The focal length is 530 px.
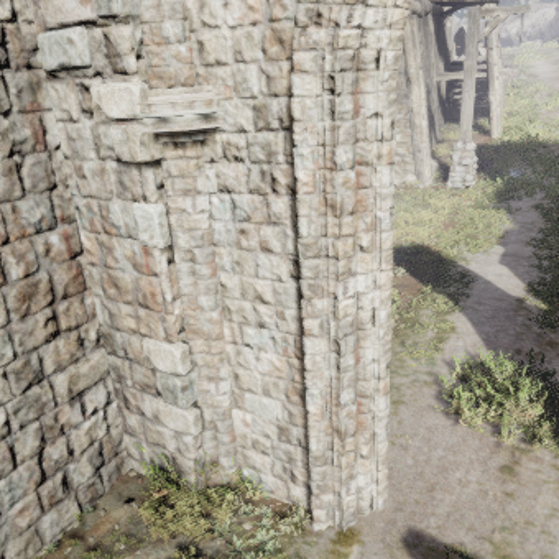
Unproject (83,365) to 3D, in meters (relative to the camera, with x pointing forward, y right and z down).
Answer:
(6.42, -2.44, 1.07)

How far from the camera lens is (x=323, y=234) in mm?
4849

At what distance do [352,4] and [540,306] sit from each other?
7.33 metres

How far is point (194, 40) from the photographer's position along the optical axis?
4.95m

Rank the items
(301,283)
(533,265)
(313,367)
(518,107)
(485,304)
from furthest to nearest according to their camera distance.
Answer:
(518,107)
(533,265)
(485,304)
(313,367)
(301,283)

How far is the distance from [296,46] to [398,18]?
85 centimetres

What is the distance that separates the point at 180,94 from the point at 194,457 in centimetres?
435

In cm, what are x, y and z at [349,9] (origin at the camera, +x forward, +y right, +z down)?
(407, 53, -206)

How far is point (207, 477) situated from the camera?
685 cm

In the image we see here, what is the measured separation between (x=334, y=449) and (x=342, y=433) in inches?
11.0

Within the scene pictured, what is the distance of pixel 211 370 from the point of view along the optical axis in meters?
6.20

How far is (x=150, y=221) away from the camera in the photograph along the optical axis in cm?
541

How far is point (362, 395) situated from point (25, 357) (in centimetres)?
373

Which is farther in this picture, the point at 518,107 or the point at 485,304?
the point at 518,107

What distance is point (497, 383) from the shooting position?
7279mm

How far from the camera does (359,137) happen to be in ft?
15.1

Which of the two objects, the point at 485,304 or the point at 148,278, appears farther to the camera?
the point at 485,304

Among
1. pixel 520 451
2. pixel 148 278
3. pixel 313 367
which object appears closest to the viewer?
pixel 313 367

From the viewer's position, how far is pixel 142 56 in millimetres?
4979

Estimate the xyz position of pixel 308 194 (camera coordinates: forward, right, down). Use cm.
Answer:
(469, 25, -75)

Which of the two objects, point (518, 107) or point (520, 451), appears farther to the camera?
point (518, 107)

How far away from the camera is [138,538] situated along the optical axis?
6408 millimetres

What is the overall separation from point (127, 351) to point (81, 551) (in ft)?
8.23
